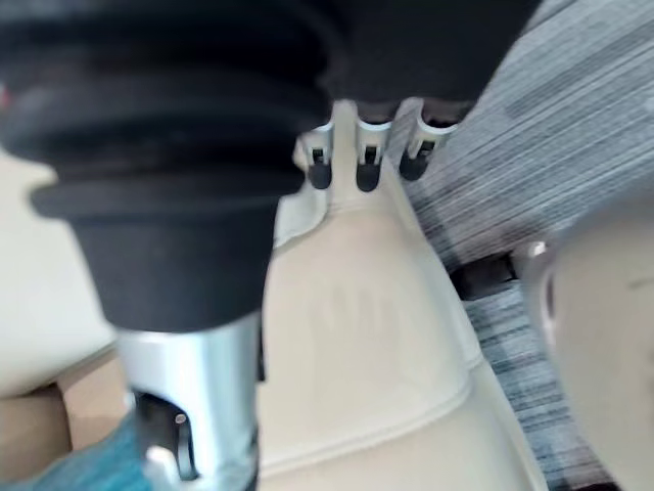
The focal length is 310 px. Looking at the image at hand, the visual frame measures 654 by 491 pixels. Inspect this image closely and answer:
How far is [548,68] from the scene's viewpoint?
0.492 meters

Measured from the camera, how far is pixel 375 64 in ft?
0.200

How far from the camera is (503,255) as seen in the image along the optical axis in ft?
1.647

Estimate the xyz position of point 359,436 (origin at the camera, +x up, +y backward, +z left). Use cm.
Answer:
(-12.4, -21.5, -2.8)

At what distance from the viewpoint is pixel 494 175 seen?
0.520 m

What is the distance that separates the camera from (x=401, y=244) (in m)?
0.254

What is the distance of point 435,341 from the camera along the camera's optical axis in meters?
0.227

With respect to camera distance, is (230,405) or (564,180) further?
(564,180)

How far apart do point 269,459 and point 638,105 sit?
0.667 metres

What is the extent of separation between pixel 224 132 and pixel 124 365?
0.049 metres

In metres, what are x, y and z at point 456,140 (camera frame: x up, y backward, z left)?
(0.214, -0.552, -0.247)

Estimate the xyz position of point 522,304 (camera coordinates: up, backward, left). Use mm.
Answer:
(-73, -491, -325)

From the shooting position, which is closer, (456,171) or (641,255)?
(641,255)

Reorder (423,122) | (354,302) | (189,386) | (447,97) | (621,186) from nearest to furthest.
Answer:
(189,386) → (447,97) → (423,122) → (354,302) → (621,186)

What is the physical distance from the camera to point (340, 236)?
248 mm

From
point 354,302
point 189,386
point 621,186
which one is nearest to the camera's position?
point 189,386

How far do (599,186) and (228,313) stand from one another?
0.604 m

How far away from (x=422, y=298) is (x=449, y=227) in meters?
0.357

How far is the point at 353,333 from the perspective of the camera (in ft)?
0.745

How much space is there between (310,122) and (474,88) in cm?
5.6

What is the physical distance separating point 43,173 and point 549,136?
66.2 cm

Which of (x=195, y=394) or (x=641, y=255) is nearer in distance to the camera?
(x=195, y=394)

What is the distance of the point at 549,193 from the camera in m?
0.482
